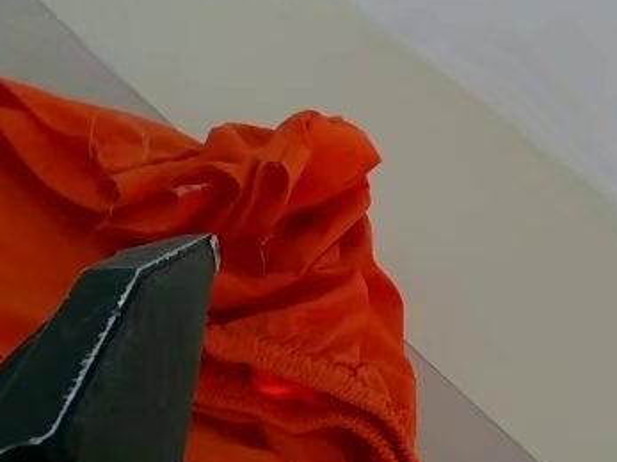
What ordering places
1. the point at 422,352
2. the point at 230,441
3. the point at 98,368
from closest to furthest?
the point at 98,368 → the point at 230,441 → the point at 422,352

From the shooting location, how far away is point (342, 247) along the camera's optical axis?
349 mm

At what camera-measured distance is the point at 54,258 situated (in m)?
0.316

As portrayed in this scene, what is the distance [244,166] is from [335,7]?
0.506 m

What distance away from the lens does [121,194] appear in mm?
308

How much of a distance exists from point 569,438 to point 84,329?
0.371m

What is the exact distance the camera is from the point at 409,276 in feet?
1.415

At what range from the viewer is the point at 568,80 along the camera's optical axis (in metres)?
0.677

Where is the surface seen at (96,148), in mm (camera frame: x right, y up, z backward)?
(-93, 37, -324)

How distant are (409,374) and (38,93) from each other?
0.215m

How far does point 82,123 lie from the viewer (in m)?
0.332

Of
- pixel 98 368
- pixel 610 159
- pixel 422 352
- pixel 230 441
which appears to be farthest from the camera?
pixel 610 159

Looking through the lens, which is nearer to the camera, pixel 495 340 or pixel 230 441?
pixel 230 441

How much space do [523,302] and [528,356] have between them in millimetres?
52

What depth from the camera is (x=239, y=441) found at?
0.277 metres

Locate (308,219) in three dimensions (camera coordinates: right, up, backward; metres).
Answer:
(0.001, 0.006, -0.336)

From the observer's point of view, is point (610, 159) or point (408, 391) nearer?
point (408, 391)

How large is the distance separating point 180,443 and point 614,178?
67.8 cm

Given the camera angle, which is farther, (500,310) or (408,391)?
(500,310)

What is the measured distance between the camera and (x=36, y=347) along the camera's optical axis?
0.224 ft

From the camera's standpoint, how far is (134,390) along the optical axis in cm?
7.2

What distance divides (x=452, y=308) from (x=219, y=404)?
0.637 ft

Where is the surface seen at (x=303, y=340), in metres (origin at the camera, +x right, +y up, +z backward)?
(-0.002, -0.046, -0.300)
